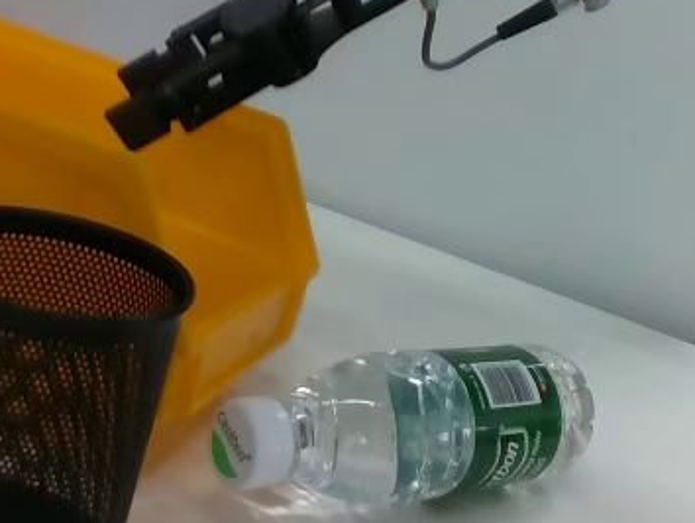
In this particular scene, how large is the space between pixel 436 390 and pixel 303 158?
1.484 ft

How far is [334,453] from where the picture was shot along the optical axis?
0.446m

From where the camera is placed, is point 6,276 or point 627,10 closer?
point 6,276

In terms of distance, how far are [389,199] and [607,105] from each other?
0.572 ft

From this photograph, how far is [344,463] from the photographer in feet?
1.471

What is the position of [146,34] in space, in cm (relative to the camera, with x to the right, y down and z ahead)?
(-13.2, -14.9, 78.4)

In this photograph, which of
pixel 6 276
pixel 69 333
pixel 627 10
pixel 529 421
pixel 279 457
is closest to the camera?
pixel 69 333

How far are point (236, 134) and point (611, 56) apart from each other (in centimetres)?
37.3

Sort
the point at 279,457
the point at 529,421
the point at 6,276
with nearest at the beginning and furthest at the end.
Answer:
1. the point at 6,276
2. the point at 279,457
3. the point at 529,421

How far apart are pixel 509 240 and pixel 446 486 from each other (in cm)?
41.3

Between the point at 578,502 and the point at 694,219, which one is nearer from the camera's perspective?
the point at 578,502

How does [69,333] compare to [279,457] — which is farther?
[279,457]

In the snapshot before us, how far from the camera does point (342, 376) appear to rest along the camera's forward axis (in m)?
0.468

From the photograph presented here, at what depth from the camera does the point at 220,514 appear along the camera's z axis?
44.8 centimetres

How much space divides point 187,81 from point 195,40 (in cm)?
1.7

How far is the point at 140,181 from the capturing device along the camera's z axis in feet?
1.365

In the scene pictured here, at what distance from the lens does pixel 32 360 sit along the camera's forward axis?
1.051ft

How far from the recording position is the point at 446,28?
0.847 m

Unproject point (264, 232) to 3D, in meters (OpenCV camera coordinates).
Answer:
(-0.038, -0.013, 0.550)

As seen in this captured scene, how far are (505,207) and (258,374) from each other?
1.138 feet

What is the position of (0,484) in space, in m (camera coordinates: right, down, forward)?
(-0.094, 0.061, 0.335)

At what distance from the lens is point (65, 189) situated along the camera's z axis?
1.406 feet

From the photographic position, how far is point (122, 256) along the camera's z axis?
15.22 inches
